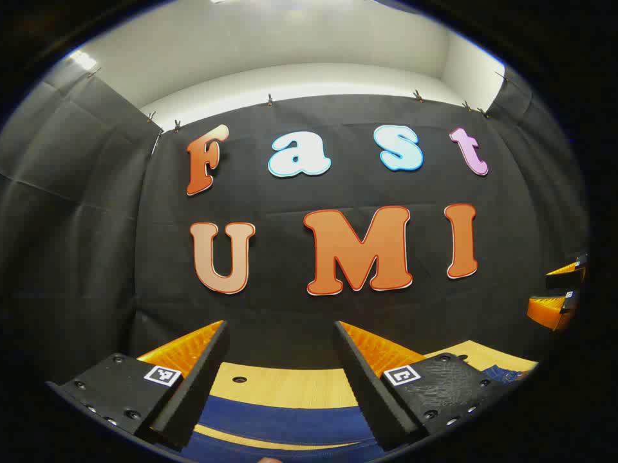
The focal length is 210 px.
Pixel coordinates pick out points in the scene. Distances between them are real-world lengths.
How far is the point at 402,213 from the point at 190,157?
1.036 meters

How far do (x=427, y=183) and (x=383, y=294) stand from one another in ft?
1.751

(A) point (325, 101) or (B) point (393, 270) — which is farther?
(A) point (325, 101)

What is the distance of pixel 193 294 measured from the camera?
74.6cm

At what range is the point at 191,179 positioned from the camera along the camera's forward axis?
0.856 meters

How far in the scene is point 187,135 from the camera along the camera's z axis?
0.935m

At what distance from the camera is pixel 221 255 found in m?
0.774

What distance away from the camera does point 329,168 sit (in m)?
0.821

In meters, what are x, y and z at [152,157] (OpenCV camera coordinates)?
(-0.920, -0.524, 0.903)

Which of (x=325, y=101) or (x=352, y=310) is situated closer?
(x=352, y=310)

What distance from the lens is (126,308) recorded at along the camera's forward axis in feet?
2.010

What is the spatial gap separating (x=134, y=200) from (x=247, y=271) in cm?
80.0

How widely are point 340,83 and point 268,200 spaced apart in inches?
46.11

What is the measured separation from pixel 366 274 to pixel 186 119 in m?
1.713

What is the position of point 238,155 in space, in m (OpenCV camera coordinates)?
(-0.319, -0.410, 0.862)

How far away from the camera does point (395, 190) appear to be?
2.544ft

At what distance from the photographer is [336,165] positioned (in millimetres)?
822

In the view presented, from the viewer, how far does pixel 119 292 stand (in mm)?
604

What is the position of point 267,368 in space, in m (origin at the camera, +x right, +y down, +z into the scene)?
(-0.162, 0.710, 0.726)

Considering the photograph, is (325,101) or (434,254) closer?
(434,254)

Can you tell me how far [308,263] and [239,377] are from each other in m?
0.627
